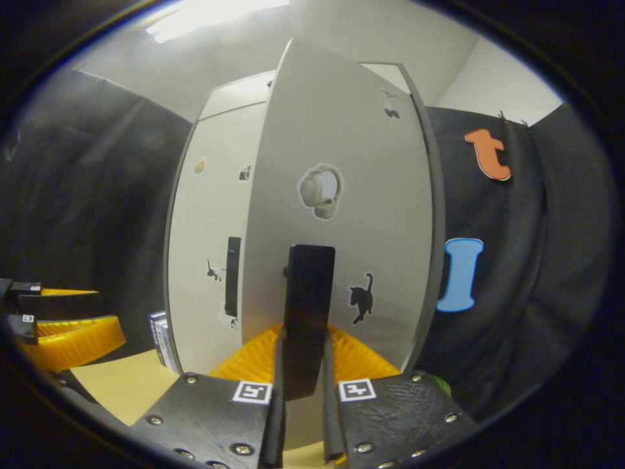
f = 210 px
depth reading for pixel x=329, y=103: 7.1 inches.
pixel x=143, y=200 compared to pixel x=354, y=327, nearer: Pixel x=354, y=327.
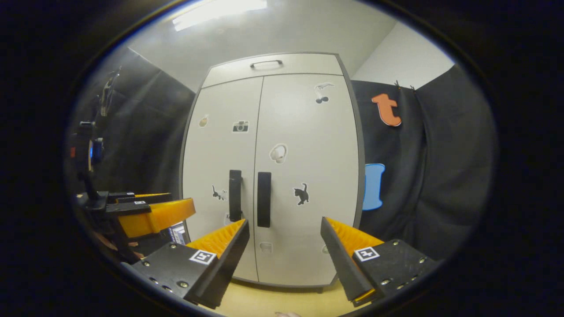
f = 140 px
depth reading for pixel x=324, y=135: 12.9 inches.
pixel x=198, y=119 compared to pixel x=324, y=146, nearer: Pixel x=324, y=146.
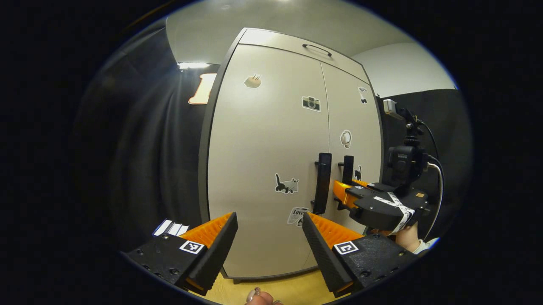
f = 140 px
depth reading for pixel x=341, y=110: 12.2 inches.
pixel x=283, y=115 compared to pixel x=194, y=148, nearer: Pixel x=283, y=115.
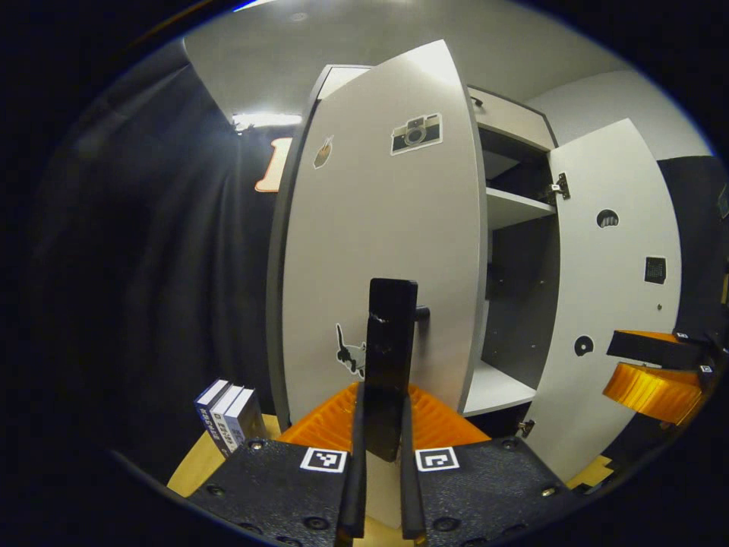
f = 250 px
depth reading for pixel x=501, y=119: 13.2 inches.
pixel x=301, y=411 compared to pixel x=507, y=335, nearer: Pixel x=301, y=411.
